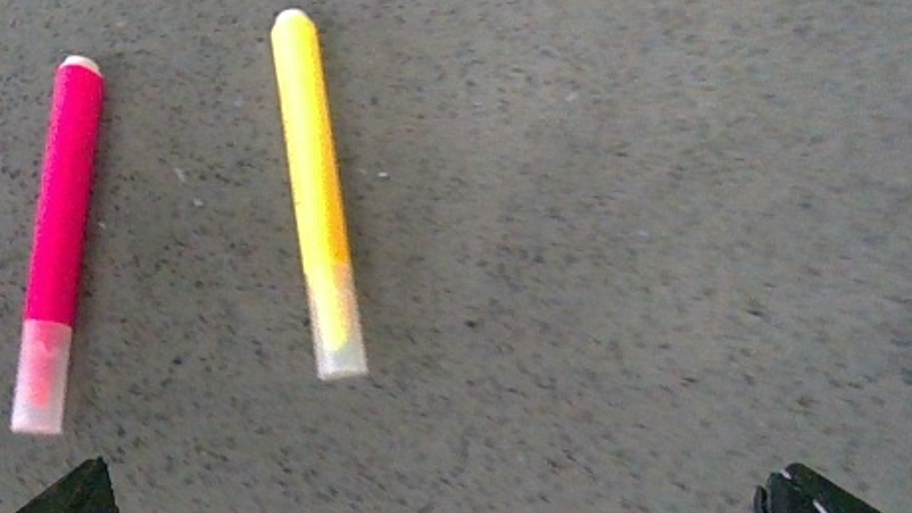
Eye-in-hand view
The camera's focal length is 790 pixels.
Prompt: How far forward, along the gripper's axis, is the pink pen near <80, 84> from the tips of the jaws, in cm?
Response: 20.2 centimetres

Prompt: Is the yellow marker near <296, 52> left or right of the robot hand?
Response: Left

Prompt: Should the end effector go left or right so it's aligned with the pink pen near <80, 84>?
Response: Left

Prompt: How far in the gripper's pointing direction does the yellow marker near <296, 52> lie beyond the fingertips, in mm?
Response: 206 millimetres

